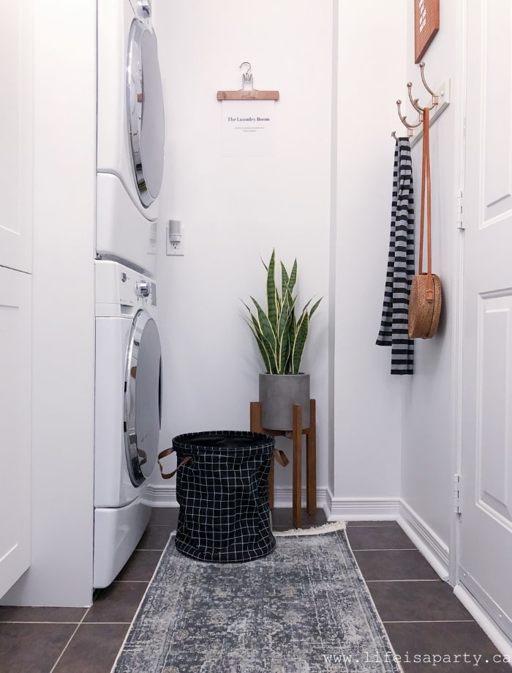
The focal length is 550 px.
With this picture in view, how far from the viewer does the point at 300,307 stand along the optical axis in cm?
235

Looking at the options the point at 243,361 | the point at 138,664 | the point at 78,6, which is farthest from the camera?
the point at 243,361

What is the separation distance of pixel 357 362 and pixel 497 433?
87 centimetres

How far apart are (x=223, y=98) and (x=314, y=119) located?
39 cm

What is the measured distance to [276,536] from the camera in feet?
6.28

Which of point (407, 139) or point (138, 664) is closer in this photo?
point (138, 664)

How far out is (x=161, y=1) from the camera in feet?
7.62

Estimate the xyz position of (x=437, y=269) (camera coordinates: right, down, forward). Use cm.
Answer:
(58, -22, 176)

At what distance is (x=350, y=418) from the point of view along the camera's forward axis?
85.0 inches

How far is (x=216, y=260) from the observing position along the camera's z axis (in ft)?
7.63

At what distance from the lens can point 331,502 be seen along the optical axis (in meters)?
2.15

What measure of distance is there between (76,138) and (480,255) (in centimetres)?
109

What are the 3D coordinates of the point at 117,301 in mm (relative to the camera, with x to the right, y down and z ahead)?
(-370, -94, 1468)

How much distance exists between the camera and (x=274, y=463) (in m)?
2.34

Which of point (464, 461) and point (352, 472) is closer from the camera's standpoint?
point (464, 461)

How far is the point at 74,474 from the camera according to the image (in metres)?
1.43

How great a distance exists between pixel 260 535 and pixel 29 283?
3.37ft

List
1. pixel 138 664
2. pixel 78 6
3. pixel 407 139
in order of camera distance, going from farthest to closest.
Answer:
pixel 407 139, pixel 78 6, pixel 138 664

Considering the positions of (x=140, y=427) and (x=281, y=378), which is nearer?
(x=140, y=427)

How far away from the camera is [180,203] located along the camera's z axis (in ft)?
7.61

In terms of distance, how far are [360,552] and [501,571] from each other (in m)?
0.60

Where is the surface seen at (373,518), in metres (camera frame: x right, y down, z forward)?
(0.46, 0.71, 2.15)

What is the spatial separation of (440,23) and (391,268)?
0.79 meters
